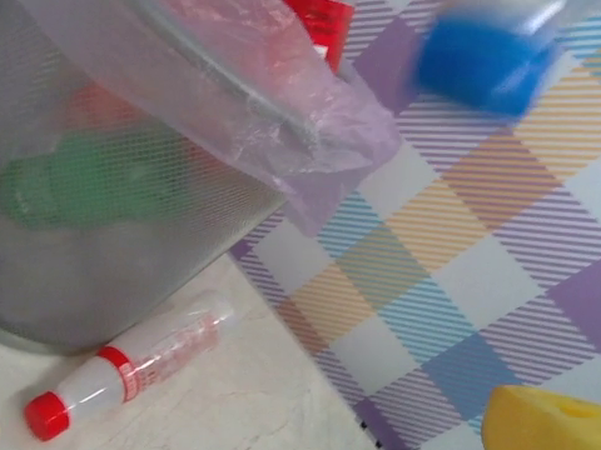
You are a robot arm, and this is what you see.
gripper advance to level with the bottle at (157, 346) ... 0.25 m
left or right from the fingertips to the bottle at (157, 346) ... Left
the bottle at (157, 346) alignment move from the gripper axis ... Left by 0.06 m / down by 0.19 m
